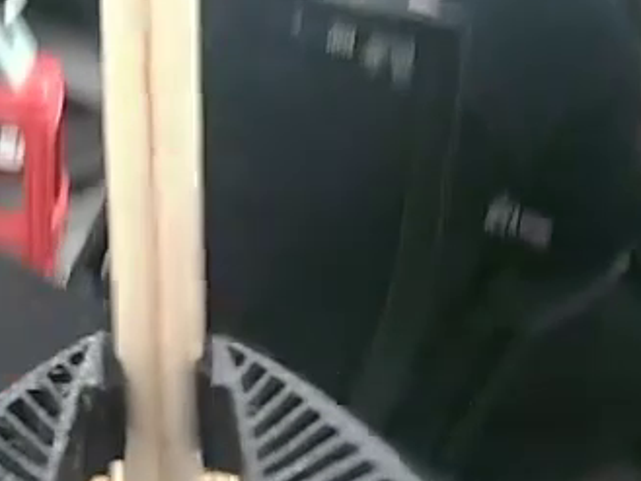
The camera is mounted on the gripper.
| the held chopsticks at x=156, y=43 distance from lens | 113 millimeters |
| the spot at pixel x=353, y=0 z distance from camera | 588 millimeters |
| nearer to lens (the spot at pixel x=2, y=26 / the spot at pixel x=544, y=106) | The spot at pixel x=544, y=106 |
| the spot at pixel x=57, y=310 depth from viewpoint | 490 millimeters |
| the spot at pixel x=579, y=148 observed depth | 658 millimeters |
| the spot at pixel x=412, y=180 distance to camera | 635 millimeters |
| the spot at pixel x=544, y=106 to the held chopsticks at x=156, y=43 straight line | 552 millimeters |
